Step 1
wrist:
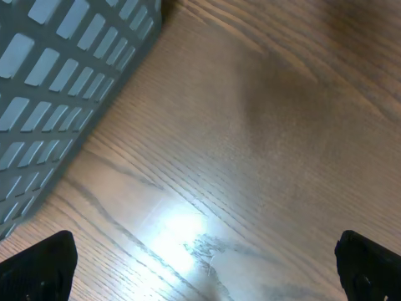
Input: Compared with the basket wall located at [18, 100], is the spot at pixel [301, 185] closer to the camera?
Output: no
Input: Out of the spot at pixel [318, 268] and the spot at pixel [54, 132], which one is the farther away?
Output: spot at pixel [318, 268]
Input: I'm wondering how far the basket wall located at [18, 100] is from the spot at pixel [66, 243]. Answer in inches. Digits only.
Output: 4.7
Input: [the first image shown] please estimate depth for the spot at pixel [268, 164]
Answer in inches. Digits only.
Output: 11.3
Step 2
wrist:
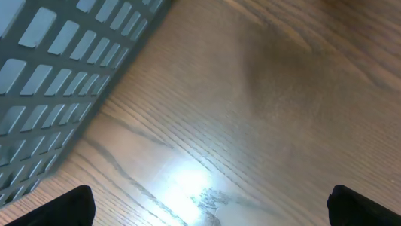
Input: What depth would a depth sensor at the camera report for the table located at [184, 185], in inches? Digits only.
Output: 11.9
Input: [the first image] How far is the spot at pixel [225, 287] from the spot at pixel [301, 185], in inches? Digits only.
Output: 5.4
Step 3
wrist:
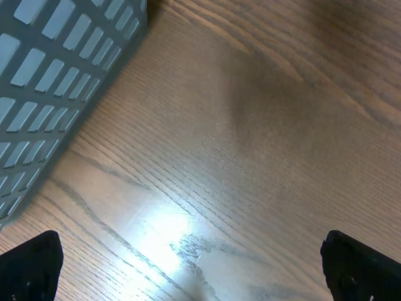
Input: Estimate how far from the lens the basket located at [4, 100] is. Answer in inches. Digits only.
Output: 6.6
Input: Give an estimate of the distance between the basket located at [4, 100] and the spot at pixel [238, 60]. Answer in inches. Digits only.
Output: 8.7
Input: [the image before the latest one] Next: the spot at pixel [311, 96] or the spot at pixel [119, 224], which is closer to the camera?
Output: spot at pixel [311, 96]
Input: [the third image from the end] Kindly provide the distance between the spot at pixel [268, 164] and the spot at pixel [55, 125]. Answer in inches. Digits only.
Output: 8.1
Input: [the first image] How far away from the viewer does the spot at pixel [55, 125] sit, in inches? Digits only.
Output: 8.9
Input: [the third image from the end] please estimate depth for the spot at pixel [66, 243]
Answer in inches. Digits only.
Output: 3.7
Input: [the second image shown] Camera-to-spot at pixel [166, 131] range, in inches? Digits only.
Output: 12.1
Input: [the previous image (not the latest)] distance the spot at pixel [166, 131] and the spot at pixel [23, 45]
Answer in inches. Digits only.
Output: 7.2
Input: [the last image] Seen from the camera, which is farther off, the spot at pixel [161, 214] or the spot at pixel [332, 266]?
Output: spot at pixel [161, 214]
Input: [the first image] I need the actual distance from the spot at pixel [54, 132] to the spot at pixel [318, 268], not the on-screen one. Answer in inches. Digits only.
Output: 11.3
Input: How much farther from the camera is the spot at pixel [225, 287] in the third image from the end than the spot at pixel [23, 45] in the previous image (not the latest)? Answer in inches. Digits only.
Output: 5.8
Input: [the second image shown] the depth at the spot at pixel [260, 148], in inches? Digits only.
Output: 11.3
